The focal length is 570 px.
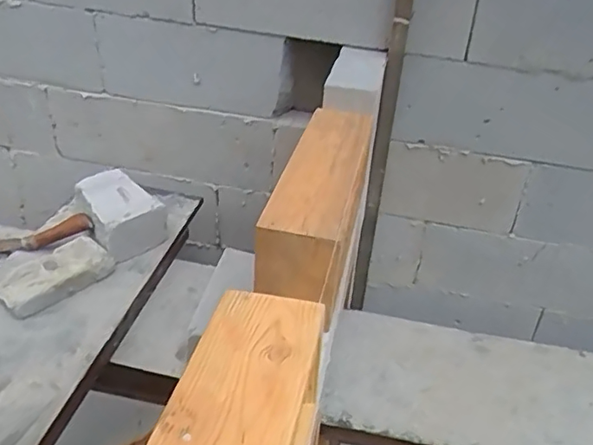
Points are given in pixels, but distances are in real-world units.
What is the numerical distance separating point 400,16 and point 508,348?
0.735 metres

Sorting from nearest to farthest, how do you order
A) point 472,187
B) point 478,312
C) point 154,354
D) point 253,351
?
point 253,351
point 154,354
point 472,187
point 478,312

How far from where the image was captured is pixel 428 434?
1020mm

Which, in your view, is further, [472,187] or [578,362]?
[472,187]

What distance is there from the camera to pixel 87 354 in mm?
1011

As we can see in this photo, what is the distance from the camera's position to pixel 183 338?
3.722 ft

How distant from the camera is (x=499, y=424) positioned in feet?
3.408

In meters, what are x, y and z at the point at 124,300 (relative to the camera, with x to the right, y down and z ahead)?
(-0.334, 0.152, 1.115)

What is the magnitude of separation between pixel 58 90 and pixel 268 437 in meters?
1.296

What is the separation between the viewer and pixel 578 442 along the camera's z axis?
1.020 meters

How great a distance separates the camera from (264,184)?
1464 mm

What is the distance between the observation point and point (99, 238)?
118.8 centimetres

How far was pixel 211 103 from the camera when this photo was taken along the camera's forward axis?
1.422 m

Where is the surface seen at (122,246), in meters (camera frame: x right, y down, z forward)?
(-0.359, 0.049, 1.185)

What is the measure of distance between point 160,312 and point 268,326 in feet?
2.302

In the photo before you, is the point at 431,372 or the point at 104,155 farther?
the point at 104,155

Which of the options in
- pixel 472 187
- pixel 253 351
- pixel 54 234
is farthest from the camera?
pixel 472 187

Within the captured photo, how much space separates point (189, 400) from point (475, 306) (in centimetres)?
120.3

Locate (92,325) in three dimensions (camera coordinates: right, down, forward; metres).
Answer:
(-0.376, 0.189, 1.058)

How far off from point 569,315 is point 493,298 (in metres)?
0.199

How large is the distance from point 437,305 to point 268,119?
68.4cm

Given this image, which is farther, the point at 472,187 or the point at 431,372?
the point at 472,187

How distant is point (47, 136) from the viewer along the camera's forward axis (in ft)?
5.064
